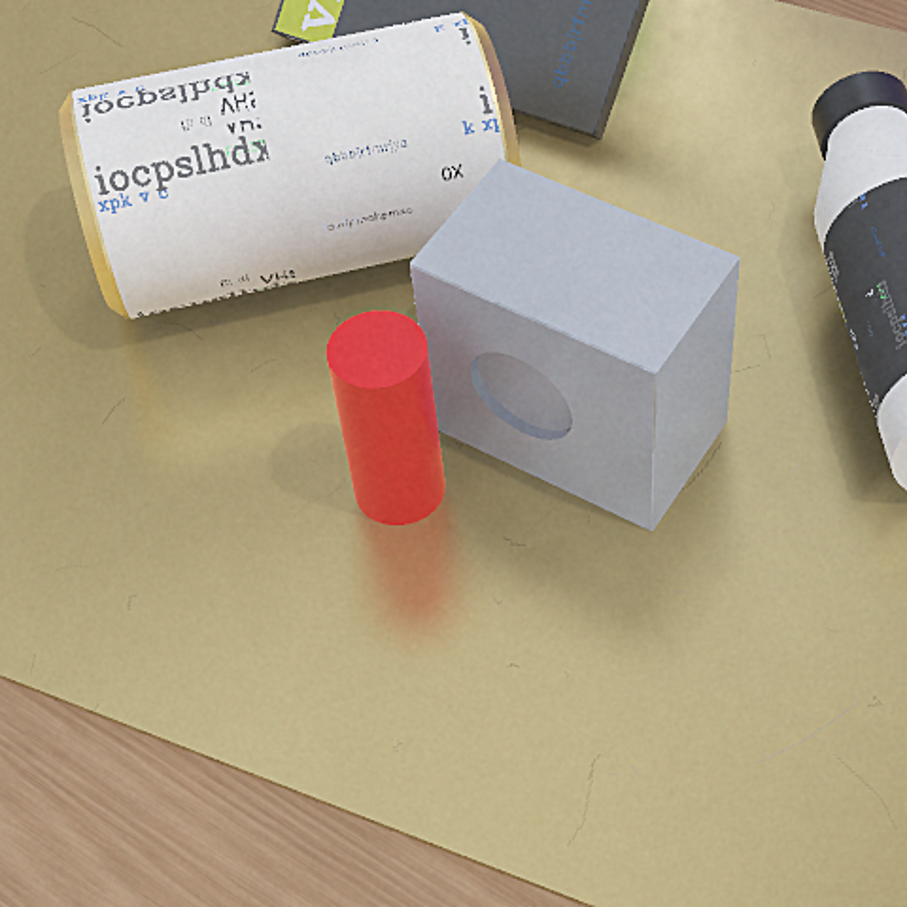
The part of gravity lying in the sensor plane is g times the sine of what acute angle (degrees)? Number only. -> 37
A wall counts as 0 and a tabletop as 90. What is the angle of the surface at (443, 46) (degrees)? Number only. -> 90
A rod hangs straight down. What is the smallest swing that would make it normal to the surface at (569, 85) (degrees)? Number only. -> 39
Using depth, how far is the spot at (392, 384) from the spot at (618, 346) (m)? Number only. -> 0.056
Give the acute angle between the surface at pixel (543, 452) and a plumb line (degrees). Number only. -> 0
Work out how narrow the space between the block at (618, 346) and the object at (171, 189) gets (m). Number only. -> 0.017
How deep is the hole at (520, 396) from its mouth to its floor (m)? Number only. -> 0.003
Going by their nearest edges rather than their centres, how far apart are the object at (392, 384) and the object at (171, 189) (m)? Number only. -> 0.052
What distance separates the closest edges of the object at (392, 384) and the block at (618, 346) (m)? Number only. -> 0.009
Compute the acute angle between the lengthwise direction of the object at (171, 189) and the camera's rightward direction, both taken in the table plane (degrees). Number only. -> 13
